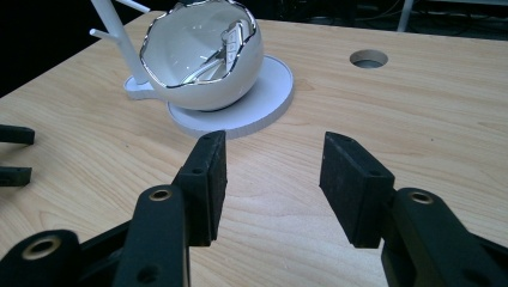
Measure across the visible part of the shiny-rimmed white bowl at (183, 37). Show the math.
Physical size ≈ 13.5 cm
Edges: (140, 55), (262, 55)
Apparent size = 262 - 140 = 122 px
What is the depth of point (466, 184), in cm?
21.7
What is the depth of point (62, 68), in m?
0.501
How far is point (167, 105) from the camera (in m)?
0.336
